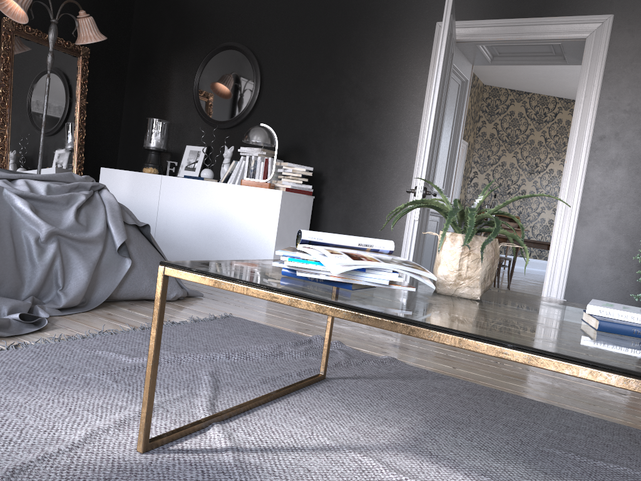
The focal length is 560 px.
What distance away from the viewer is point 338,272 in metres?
1.40

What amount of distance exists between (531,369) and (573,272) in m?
1.34

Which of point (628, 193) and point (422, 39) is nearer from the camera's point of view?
point (628, 193)

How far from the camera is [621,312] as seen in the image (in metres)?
1.46

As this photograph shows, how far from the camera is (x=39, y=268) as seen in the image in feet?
9.95

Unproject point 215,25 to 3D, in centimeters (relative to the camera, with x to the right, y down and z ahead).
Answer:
(-115, -248, 611)

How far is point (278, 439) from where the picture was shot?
1826mm

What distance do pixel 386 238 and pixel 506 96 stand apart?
8.36 meters

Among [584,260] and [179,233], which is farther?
[179,233]

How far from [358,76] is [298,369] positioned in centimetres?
349

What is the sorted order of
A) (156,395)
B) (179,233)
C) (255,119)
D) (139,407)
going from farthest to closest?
(255,119) → (179,233) → (156,395) → (139,407)

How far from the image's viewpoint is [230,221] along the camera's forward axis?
5.17 metres

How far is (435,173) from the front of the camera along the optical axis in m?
4.98

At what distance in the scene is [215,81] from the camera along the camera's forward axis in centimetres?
607

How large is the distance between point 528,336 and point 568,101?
41.1ft

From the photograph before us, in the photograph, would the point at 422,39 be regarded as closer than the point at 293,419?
No

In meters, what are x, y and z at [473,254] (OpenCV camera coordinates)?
(0.46, 0.01, 1.66)

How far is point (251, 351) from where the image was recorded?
2721 mm

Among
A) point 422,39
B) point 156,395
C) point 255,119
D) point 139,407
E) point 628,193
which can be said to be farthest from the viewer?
point 255,119

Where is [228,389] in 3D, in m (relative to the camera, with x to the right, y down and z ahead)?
(-0.37, 0.55, 2.22)

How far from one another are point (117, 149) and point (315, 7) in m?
3.03

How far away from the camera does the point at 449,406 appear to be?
7.91 feet

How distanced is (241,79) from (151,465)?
4.99 metres
